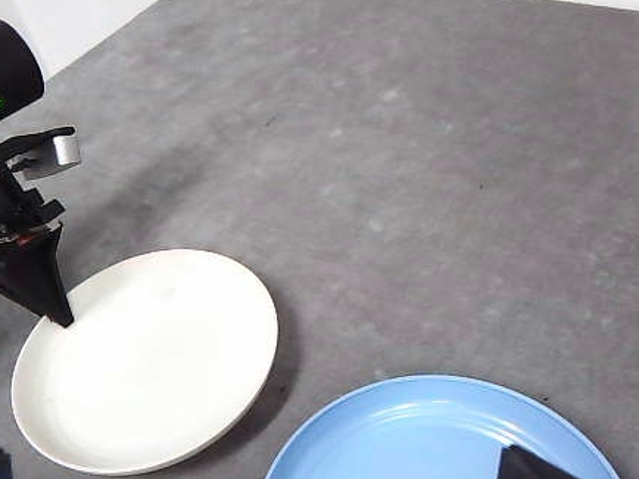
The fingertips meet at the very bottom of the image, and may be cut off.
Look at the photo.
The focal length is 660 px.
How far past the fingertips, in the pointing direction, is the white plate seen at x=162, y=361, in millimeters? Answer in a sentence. Along where the gripper points, the separation between its tips and the white plate seen at x=162, y=361 is 337 mm.
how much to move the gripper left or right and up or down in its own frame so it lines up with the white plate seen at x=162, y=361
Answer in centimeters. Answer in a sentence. In the end effector's frame, pointing the fingers straight at the white plate seen at x=162, y=361 calls for a shift of 6.8 cm left and 14.1 cm down.
